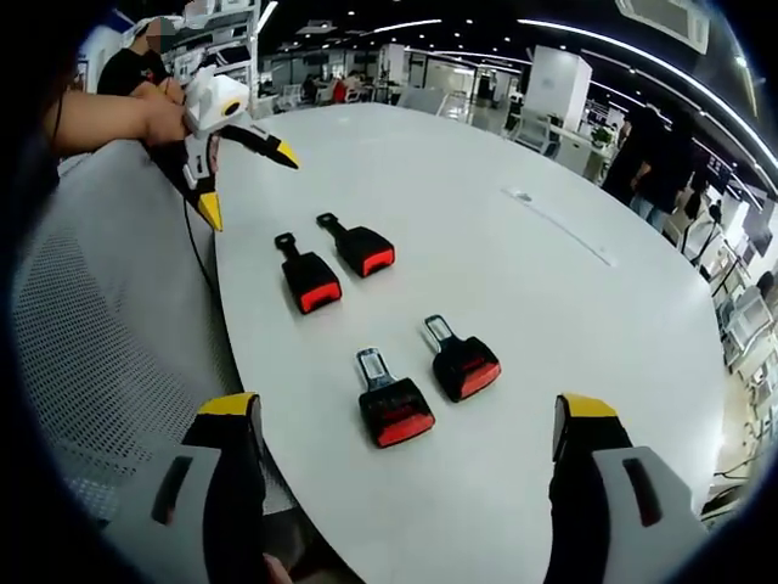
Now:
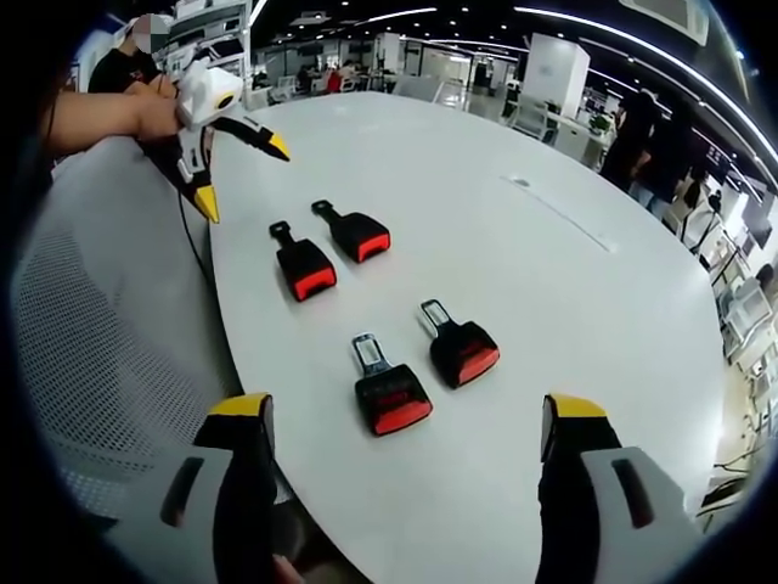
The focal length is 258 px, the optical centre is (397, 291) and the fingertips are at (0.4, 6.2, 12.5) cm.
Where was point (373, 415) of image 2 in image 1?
[377, 428]
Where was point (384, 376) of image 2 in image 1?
[388, 390]
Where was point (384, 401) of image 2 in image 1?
[388, 414]
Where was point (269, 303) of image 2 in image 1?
[274, 315]
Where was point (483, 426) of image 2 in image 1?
[484, 438]
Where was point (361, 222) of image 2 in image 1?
[366, 236]
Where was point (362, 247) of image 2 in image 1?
[367, 262]
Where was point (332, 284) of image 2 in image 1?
[337, 297]
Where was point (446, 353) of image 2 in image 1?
[449, 367]
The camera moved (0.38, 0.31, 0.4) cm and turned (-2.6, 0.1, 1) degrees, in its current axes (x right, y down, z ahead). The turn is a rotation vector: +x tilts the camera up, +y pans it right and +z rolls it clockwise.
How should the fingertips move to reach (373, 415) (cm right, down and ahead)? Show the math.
Same point in image 1: (377, 428)
Lens distortion: small
Without the rotation = (377, 428) rotated by (2.6, -0.1, -1) degrees = (379, 414)
Parallax in x = 379 - 373 = 6 px, too small to triangulate
Estimated depth ≈ 17.8 cm
Right of the camera ≈ -1.8 cm
Down from the camera ≈ 9.3 cm
Offset = (right, down, depth) - fingertips = (-1.8, 9.3, 17.8) - (0.4, 6.2, 12.5) = (-2.2, 3.1, 5.3) cm
Between the fingers? no
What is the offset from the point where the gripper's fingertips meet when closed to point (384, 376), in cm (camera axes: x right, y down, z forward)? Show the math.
Same point in image 1: (388, 390)
Lens distortion: small
Without the rotation = (388, 390) rotated by (2.6, -0.1, -1) degrees = (389, 377)
Parallax in x = 389 - 384 = 5 px, too small to triangulate
Estimated depth ≈ 19.8 cm
Right of the camera ≈ -1.0 cm
Down from the camera ≈ 6.8 cm
Offset = (right, down, depth) - fingertips = (-1.0, 6.8, 19.8) - (0.4, 6.2, 12.5) = (-1.4, 0.6, 7.3) cm
Between the fingers? no
